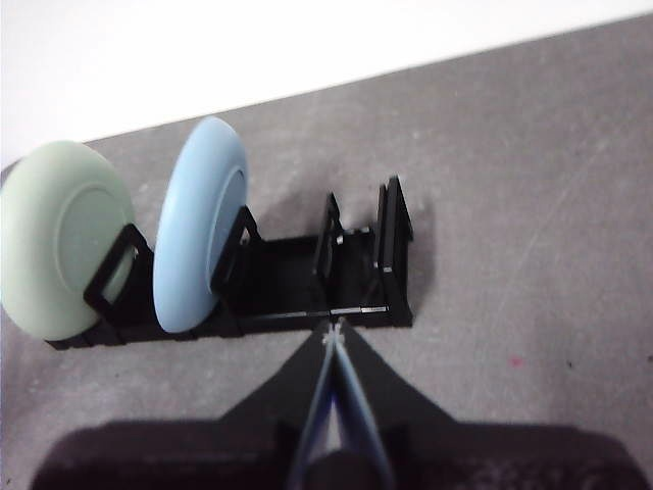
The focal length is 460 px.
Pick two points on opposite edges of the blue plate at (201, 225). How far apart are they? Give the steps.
Real size ~ 18.3 cm
Edge pixels: (166, 330), (228, 124)
Apparent size = sqrt((228 - 166)**2 + (330 - 124)**2) = 215 px
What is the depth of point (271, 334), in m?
0.44
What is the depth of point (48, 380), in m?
0.48
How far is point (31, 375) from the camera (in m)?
0.50
